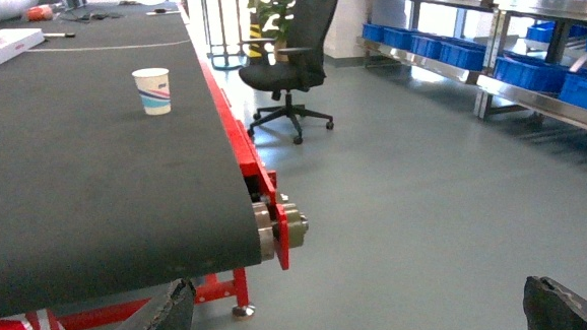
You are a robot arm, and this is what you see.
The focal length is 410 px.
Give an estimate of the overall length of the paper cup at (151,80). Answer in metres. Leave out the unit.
0.098
